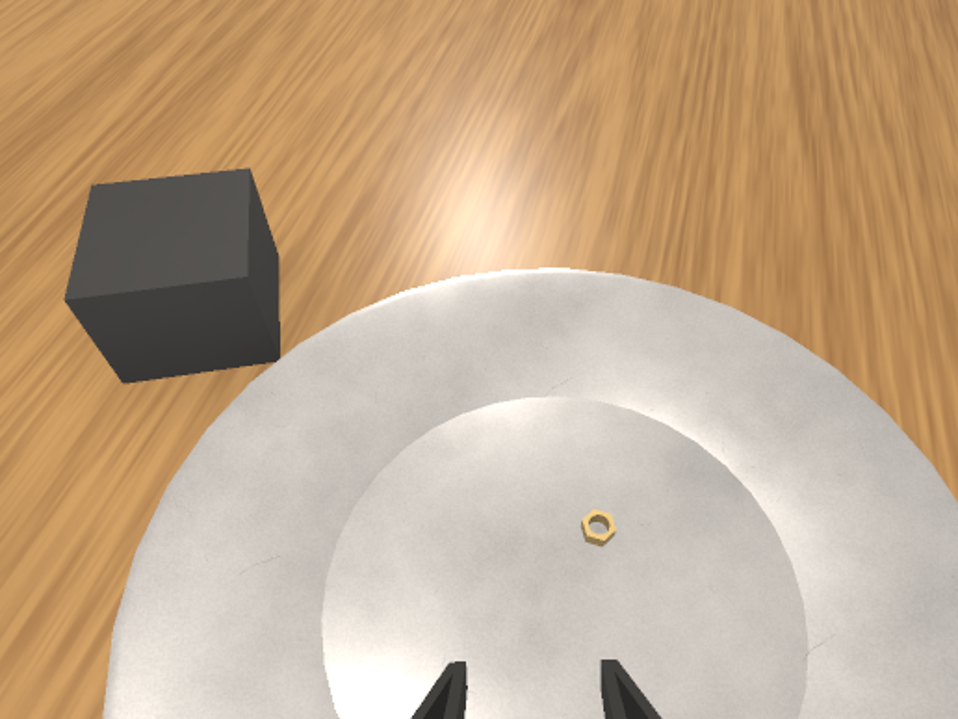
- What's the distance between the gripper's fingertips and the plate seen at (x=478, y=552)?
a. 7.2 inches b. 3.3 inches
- b
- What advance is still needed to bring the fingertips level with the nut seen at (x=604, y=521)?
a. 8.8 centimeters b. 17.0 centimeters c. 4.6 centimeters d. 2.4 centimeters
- a
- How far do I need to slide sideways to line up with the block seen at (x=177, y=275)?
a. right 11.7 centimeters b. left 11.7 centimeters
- b
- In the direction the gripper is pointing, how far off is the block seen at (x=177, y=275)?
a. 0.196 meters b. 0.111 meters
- b
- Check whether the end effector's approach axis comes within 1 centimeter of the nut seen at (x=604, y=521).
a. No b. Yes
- a
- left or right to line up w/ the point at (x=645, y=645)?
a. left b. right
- b
